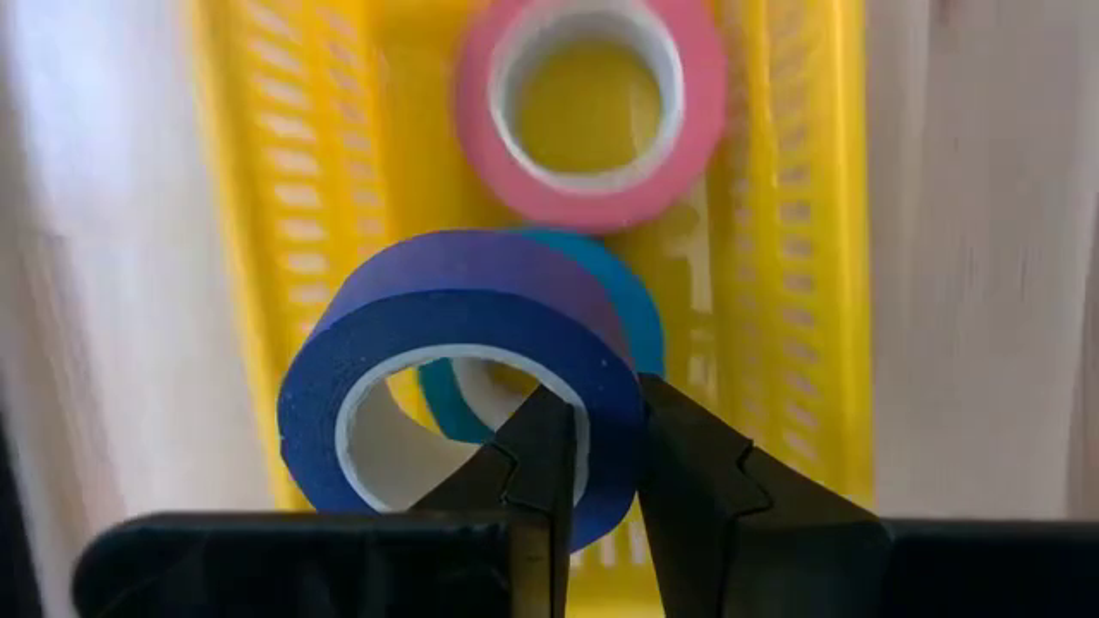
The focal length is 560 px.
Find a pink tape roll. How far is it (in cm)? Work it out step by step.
Pixel: (596, 203)
Edge pixels: (457, 116), (723, 116)
Apparent span = 723 - 457 = 266 px
Actual span ≈ 5.8 cm
Distance = focal length × actual span / apparent span = 560 × 5.8 / 266 = 12.2 cm
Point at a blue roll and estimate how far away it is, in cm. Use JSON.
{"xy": [464, 294], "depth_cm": 8.0}
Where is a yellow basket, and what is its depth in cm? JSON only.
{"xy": [327, 71], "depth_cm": 12.9}
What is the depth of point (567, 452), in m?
0.075
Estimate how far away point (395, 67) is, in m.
0.147
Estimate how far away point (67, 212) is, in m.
0.162
